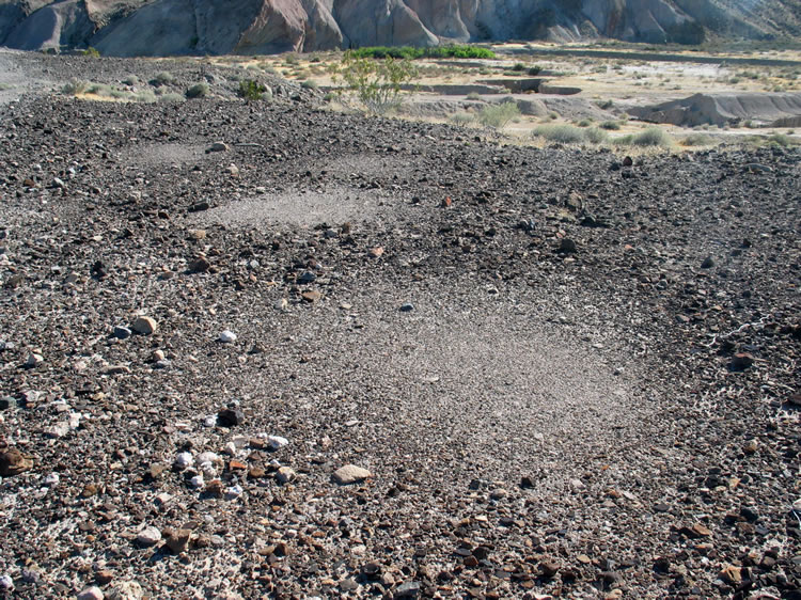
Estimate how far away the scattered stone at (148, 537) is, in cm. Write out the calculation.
Opposite edges: (136, 536), (161, 536)
Real span ~ 12.0 cm
Span in the image = 161 - 136 = 25 px
Focal length ~ 730 px
Depth = focal length * real span / span in the image = 730 * 12.0 / 25 = 350.4 cm
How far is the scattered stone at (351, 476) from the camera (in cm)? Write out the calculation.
Opposite edges: (332, 478), (370, 471)
Real span ~ 20.8 cm
Span in the image = sqrt((370 - 332)**2 + (478 - 471)**2) = 39 px
Depth = focal length * real span / span in the image = 730 * 20.8 / 39 = 389.3 cm
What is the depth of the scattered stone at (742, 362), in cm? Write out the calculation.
Opposite edges: (729, 362), (754, 362)
Real span ~ 17.6 cm
Span in the image = 754 - 729 = 25 px
Depth = focal length * real span / span in the image = 730 * 17.6 / 25 = 513.9 cm
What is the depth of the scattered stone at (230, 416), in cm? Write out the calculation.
Opposite edges: (216, 418), (243, 418)
Real span ~ 16.1 cm
Span in the image = 243 - 216 = 27 px
Depth = focal length * real span / span in the image = 730 * 16.1 / 27 = 435.3 cm
